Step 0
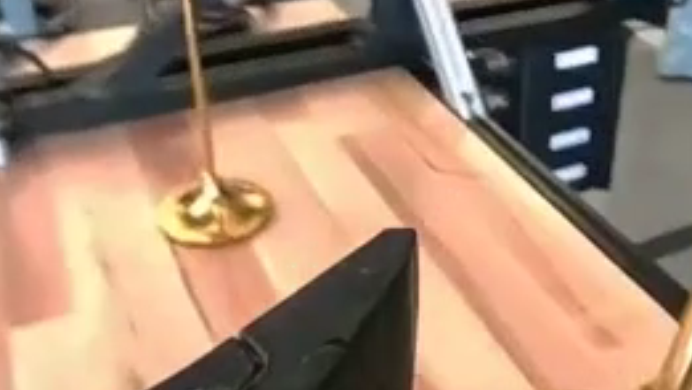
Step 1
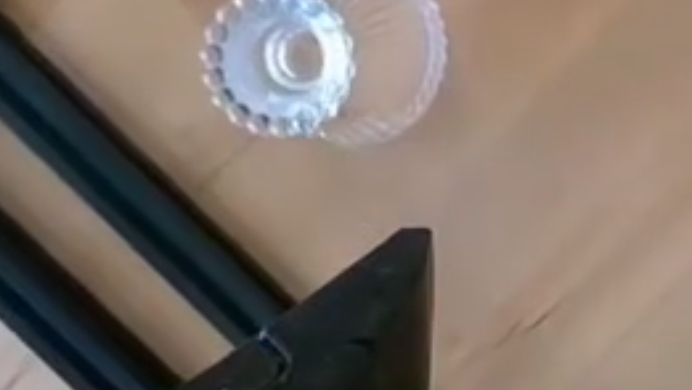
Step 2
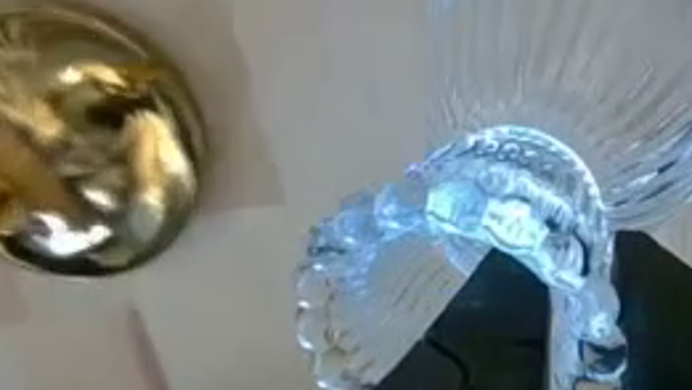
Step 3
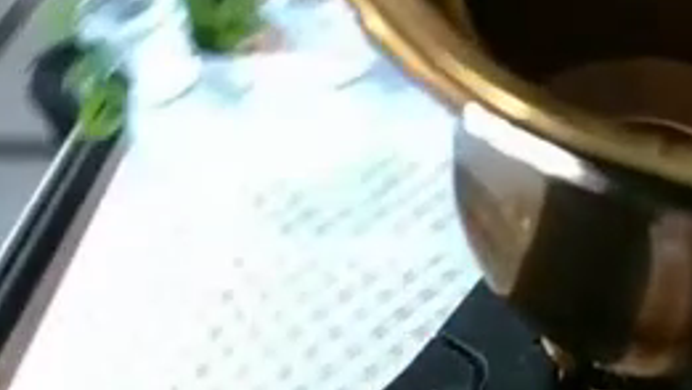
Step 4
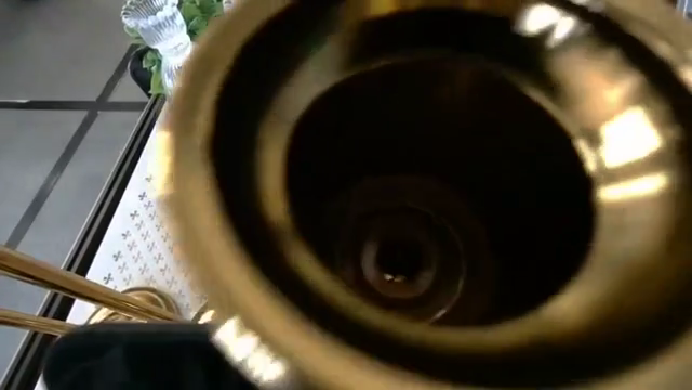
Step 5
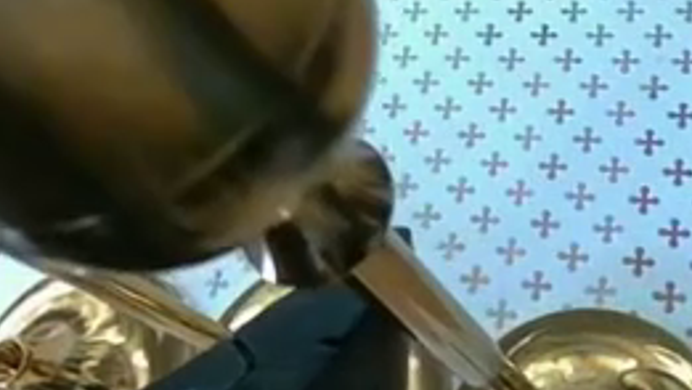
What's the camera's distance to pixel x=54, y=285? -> Around 0.259 m.
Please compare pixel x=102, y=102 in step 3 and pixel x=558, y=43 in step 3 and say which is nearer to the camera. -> Pixel x=558, y=43 in step 3.
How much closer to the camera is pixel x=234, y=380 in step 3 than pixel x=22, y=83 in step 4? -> 1.918 m.
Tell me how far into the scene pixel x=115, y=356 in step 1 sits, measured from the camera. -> Around 0.332 m.
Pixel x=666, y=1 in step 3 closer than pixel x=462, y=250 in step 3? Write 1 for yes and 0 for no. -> 1
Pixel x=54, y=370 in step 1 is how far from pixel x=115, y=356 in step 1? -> Around 0.022 m.
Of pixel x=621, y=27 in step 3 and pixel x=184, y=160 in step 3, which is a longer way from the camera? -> Pixel x=184, y=160 in step 3.
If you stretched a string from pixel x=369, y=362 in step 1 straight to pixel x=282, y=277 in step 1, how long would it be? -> Around 0.256 m.
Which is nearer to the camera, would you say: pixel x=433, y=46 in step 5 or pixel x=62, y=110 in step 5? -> Pixel x=62, y=110 in step 5.
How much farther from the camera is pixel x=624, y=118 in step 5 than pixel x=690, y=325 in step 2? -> 0.145 m.
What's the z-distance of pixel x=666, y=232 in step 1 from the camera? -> Around 0.293 m.
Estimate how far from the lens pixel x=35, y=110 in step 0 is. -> Around 0.657 m.
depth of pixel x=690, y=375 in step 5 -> Around 0.188 m.
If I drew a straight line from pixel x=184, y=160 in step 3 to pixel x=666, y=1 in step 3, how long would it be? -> Around 0.320 m.
